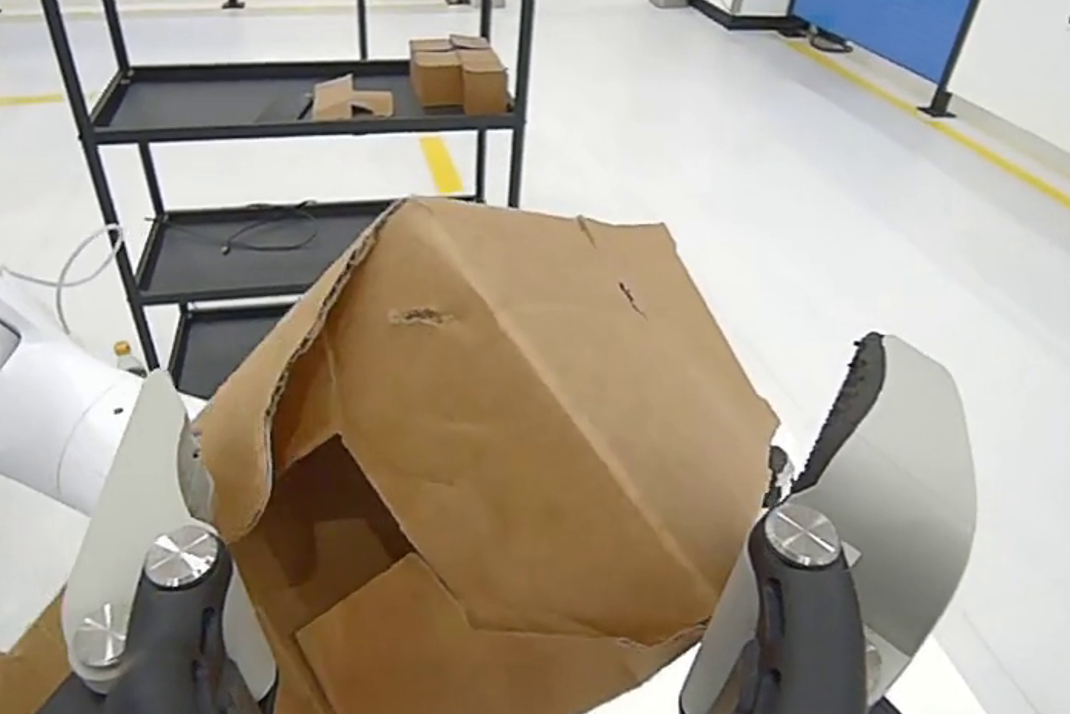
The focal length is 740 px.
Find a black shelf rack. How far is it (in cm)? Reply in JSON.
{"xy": [227, 271], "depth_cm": 138.7}
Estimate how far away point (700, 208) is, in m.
2.39
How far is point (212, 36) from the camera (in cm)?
326.2
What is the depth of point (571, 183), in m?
2.48
